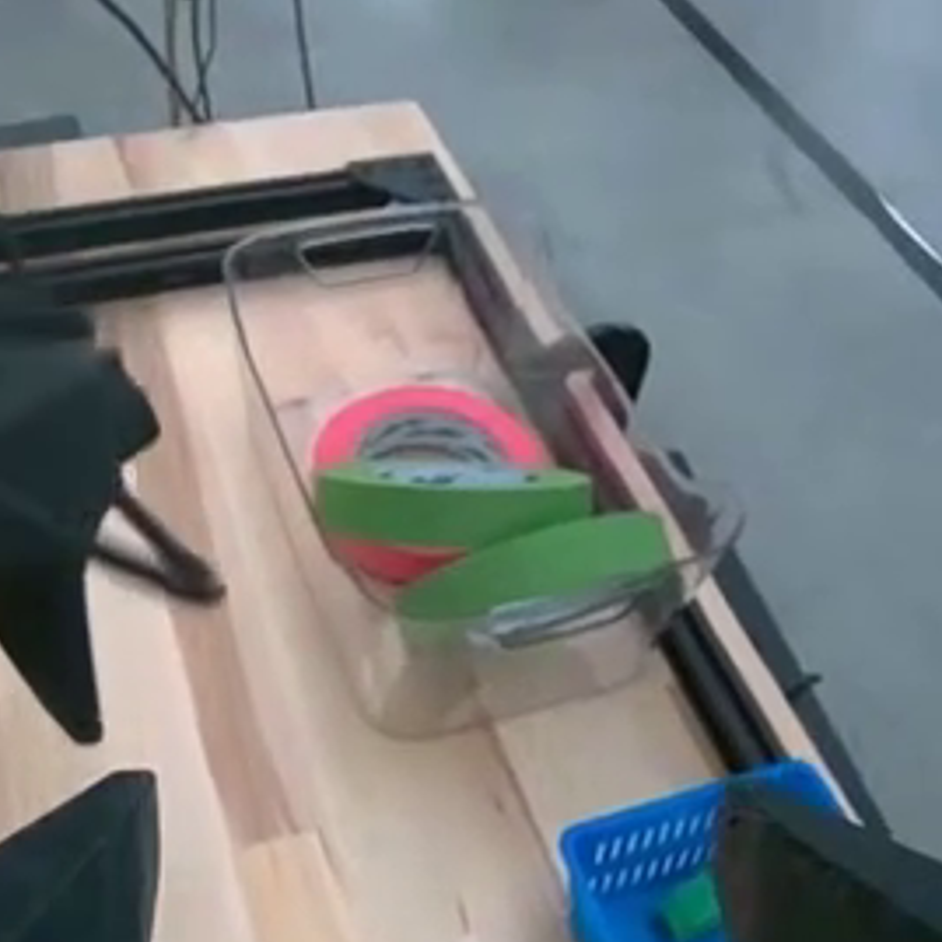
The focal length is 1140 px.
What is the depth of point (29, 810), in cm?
49.2
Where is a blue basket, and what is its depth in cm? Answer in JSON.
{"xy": [607, 870], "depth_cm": 45.8}
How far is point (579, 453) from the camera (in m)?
0.619
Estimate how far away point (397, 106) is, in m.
0.832
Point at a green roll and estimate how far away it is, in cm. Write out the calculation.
Position in the image: (390, 502)
Edges: (316, 506), (590, 506)
Apparent span = 590 − 316 = 274 px
Physical span ≈ 11.4 cm
Distance from the camera = focal length × physical span / apparent span = 1140 × 11.4 / 274 = 47.4 cm
